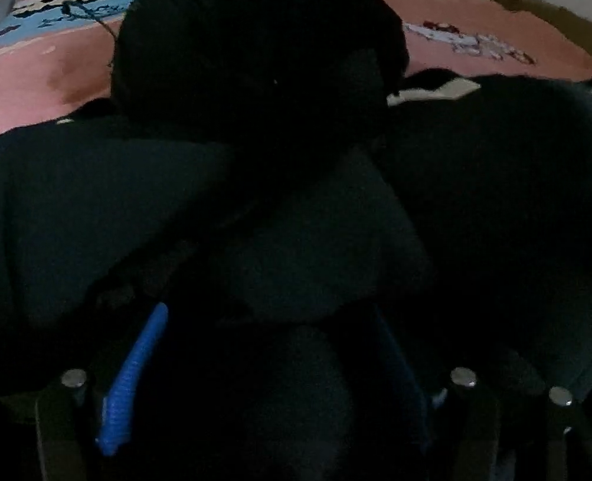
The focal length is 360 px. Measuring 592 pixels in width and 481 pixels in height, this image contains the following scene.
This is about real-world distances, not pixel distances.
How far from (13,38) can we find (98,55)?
469 mm

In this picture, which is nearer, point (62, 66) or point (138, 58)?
point (138, 58)

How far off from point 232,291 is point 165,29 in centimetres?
22.7

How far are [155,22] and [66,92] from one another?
0.614 ft

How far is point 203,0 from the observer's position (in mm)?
244

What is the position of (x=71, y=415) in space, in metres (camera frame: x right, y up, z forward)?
(-0.044, -0.037, 0.057)

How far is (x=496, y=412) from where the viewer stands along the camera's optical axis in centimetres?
6.3

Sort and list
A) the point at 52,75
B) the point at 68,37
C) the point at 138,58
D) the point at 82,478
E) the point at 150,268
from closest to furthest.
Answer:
1. the point at 82,478
2. the point at 150,268
3. the point at 138,58
4. the point at 52,75
5. the point at 68,37

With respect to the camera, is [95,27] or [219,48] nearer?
[219,48]

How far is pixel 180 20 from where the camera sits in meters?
0.234

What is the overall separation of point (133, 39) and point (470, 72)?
0.461 meters

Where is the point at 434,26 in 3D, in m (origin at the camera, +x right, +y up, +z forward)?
(0.299, 0.434, 0.620)

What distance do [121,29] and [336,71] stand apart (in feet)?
0.603

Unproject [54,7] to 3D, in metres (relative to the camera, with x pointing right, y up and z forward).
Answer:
(-0.689, 0.660, 0.705)

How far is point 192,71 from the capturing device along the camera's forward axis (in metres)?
0.235

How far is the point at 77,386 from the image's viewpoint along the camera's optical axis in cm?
6.6

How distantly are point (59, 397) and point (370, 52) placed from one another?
0.325 meters

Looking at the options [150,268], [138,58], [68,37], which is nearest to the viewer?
[150,268]

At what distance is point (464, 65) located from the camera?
0.478 meters

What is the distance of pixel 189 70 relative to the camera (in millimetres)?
235

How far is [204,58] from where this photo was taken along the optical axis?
0.239m

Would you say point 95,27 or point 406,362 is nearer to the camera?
point 406,362

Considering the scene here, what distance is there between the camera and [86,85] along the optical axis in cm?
34.5
